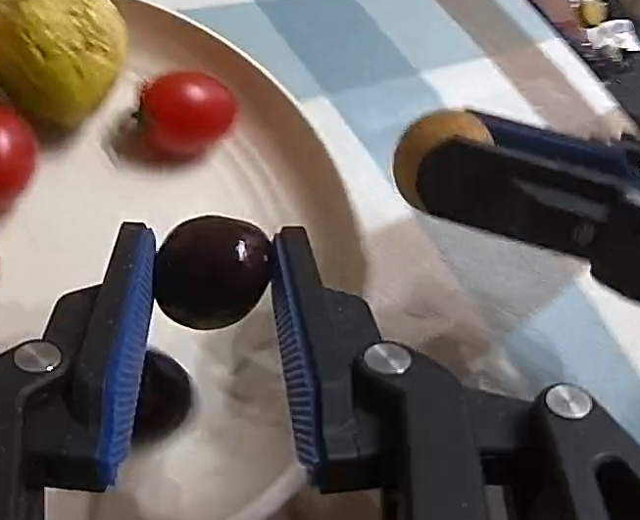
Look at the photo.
The point at (263, 375): how much farther than the point at (106, 467)? Round it. Answer: 13 cm
is the point at (493, 418) behind the point at (377, 33) depth-wise
Answer yes or no. Answer: no
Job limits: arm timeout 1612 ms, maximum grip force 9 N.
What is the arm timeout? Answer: 1612 ms
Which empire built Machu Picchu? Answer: Machu Picchu was built by the Inca Empire.
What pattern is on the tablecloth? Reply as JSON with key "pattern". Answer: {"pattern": "checked"}
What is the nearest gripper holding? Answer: It is holding a dark, round, shiny fruit between its jaws.
The cream plate seen at (308, 150) or the dark purple fruit seen at (212, 272): which one is farther away from the camera? Answer: the cream plate
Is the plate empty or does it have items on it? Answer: It has items on it
